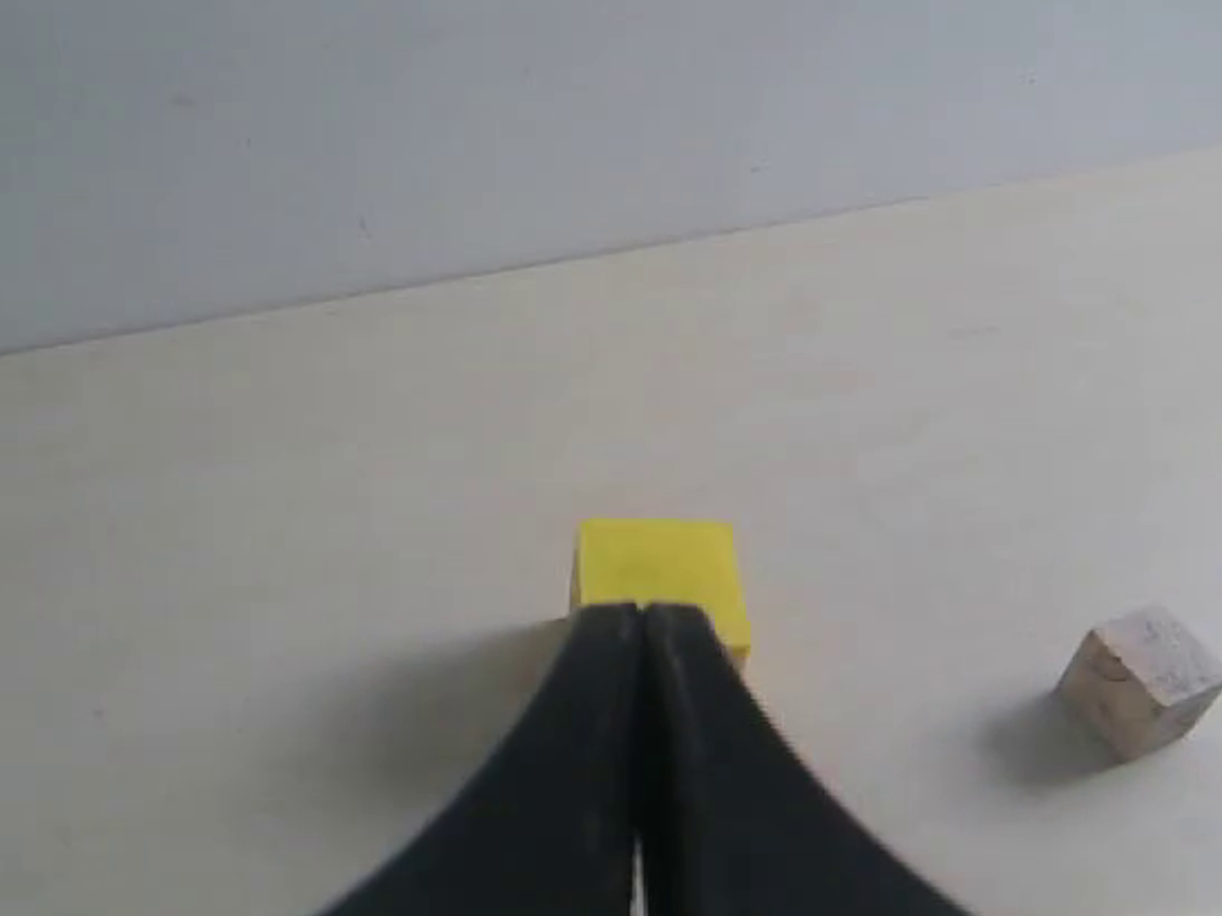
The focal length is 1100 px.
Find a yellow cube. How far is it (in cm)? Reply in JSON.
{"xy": [640, 564], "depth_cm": 41.4}
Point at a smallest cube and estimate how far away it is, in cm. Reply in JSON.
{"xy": [1142, 678], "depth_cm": 42.5}
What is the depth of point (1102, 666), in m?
0.439
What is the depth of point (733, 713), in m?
0.092
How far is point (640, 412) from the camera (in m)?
0.572
